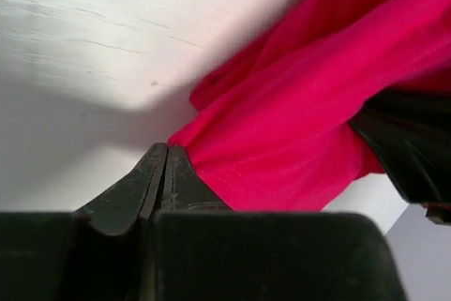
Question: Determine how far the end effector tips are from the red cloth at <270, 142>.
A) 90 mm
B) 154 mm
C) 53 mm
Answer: C)

